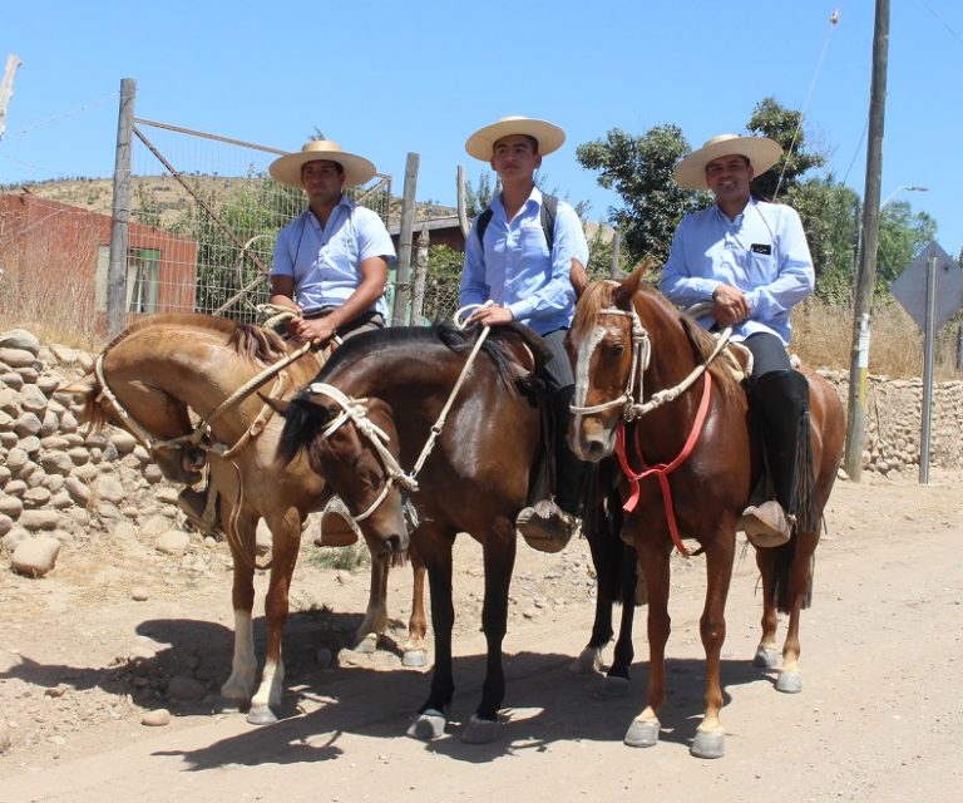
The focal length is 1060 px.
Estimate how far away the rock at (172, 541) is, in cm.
797.3
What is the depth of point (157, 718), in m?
5.379
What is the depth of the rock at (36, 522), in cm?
746.9
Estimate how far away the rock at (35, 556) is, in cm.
703.5
